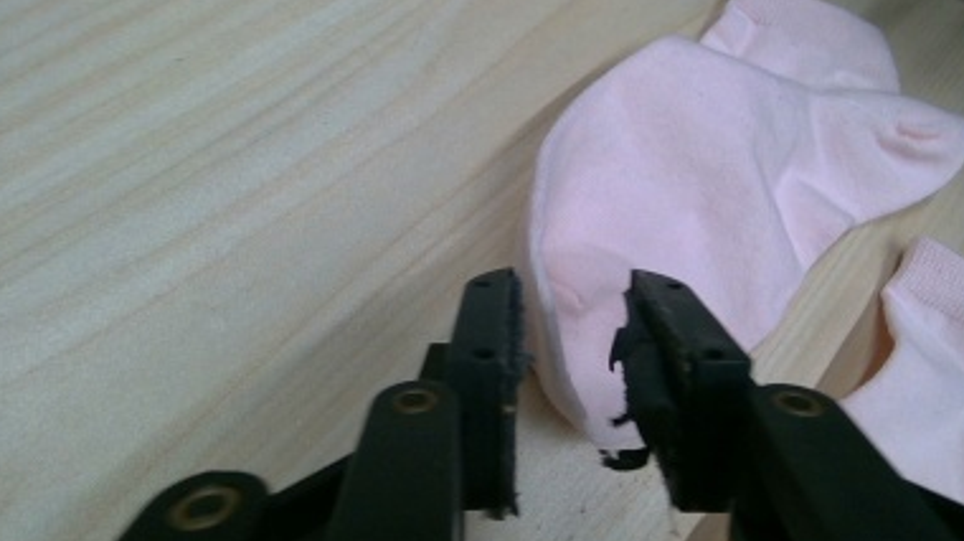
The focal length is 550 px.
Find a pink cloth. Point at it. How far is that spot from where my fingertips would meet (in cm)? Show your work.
Where the fingertips would meet: pixel (572, 326), depth: about 11.4 cm
Pink cloth: pixel (744, 143), depth: about 14.8 cm
Ahead = object depth - fingertip depth = 14.8 - 11.4 = 3.4 cm
Right of the fingertips: about 4.9 cm
Down from the fingertips: about -4.7 cm
Total distance = sqrt(ahead^2 + right^2 + down^2) = sqrt(3.4^2 + 4.9^2 + (-4.7)^2) = 7.6 cm
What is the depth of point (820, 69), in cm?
18.2
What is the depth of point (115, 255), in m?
0.112
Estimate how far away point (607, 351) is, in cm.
12.0
